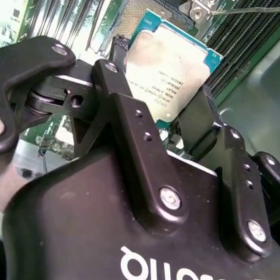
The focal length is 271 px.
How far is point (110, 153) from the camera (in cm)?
7.3
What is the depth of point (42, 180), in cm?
5.9
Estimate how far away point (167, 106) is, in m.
0.142
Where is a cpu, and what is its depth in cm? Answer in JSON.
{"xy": [174, 62], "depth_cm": 12.8}
